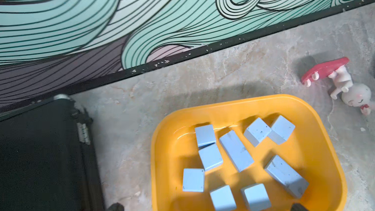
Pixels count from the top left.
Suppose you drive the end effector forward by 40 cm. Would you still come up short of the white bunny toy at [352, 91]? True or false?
False.
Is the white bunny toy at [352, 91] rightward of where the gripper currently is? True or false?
True.
